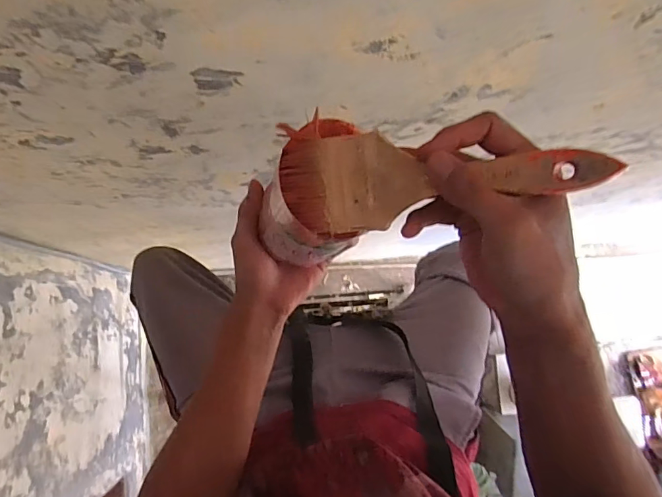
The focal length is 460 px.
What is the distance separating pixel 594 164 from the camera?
9.60 inches

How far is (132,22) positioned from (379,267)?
240.5 centimetres

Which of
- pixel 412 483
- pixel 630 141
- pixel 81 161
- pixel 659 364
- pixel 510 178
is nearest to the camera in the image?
pixel 510 178

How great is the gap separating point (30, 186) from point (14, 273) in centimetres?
57.5

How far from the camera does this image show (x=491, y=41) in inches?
21.53

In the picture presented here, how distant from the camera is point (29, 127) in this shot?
62.8 cm

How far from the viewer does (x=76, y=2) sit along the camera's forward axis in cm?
39.8

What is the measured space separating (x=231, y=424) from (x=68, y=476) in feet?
4.908

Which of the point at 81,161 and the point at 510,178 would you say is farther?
the point at 81,161

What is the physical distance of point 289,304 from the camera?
432 millimetres

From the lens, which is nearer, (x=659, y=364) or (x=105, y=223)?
(x=105, y=223)

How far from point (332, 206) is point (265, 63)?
1.021 feet

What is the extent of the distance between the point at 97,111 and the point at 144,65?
0.144 m

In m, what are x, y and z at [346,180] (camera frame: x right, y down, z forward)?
(0.009, -0.044, 0.295)

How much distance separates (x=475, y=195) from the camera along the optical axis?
25.2 cm

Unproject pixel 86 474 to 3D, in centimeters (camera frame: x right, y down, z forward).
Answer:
(-89.6, 82.9, 163.9)

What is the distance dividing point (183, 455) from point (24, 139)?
0.548 meters

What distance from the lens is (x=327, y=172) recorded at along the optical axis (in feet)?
0.975

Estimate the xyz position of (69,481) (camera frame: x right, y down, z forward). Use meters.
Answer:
(-0.890, 0.792, 1.519)

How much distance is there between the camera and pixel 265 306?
42.6cm

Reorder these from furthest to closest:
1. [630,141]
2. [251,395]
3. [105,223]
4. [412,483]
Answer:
[105,223] > [630,141] > [251,395] > [412,483]

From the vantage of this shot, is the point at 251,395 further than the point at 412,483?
Yes

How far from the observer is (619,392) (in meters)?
2.356
